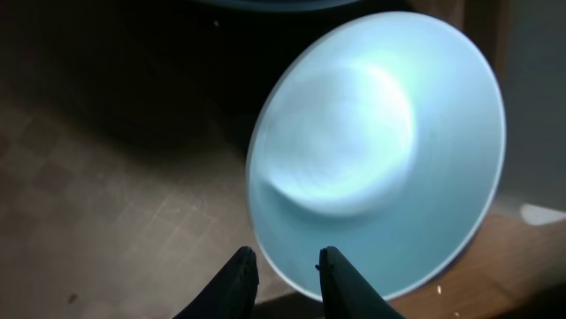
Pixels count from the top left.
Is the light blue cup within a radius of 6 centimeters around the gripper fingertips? no
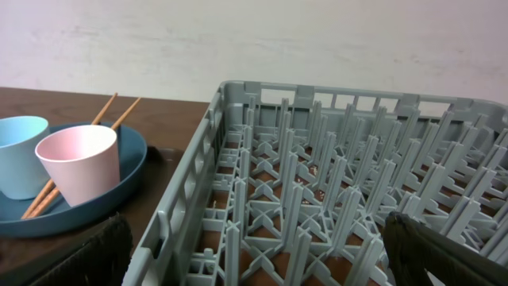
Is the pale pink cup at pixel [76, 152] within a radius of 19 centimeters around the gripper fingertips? no
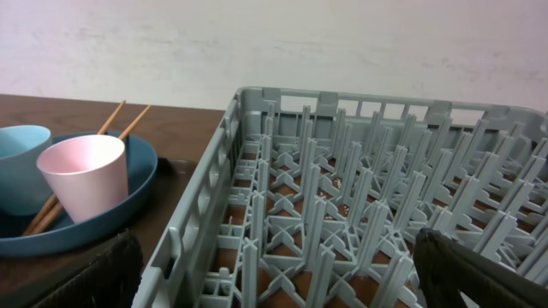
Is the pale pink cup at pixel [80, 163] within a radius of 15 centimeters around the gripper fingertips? no
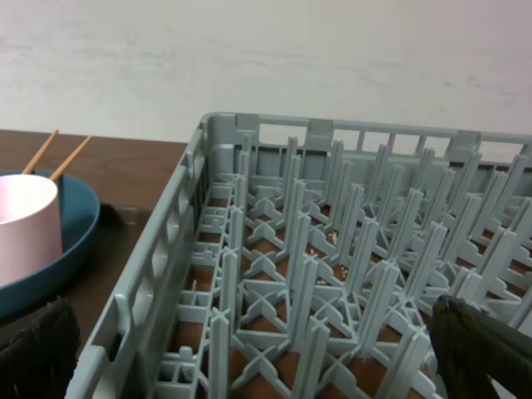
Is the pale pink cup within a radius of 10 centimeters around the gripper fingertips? no
